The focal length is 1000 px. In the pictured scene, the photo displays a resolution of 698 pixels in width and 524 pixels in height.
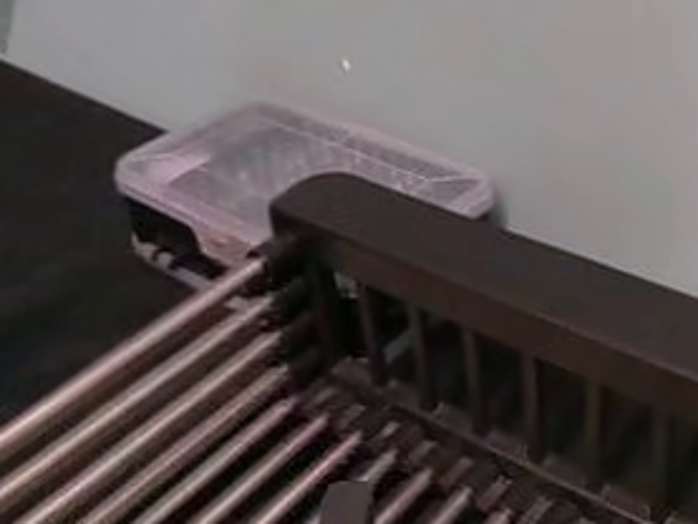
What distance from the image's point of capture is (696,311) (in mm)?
268

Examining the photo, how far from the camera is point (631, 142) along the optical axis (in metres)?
0.36

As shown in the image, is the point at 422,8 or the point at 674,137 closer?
the point at 674,137

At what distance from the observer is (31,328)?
0.46 meters

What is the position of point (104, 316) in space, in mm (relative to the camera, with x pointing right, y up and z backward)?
(-104, -23, -461)

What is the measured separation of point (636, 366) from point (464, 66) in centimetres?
18.7

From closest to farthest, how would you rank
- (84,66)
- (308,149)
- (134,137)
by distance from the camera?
1. (308,149)
2. (134,137)
3. (84,66)

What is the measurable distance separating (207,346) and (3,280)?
7.86 inches

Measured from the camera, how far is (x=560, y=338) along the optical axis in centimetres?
27.7

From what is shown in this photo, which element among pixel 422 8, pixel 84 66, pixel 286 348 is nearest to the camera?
pixel 286 348

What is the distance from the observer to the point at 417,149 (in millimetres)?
448

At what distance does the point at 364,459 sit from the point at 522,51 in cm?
16.6

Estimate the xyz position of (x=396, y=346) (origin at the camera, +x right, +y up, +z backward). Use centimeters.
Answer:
(1.9, -3.3, -39.1)

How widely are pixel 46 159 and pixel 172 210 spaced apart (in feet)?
0.61

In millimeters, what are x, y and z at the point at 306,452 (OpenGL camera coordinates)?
(-14, -67, -361)

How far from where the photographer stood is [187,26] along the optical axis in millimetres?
549

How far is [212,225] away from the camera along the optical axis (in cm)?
42.3

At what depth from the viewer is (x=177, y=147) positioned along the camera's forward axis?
0.47 m

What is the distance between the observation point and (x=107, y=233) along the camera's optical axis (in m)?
0.52

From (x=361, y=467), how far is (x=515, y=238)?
101 millimetres

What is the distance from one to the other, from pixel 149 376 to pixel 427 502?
0.10 metres

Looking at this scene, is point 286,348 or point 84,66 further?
point 84,66

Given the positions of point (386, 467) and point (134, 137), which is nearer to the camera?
point (386, 467)
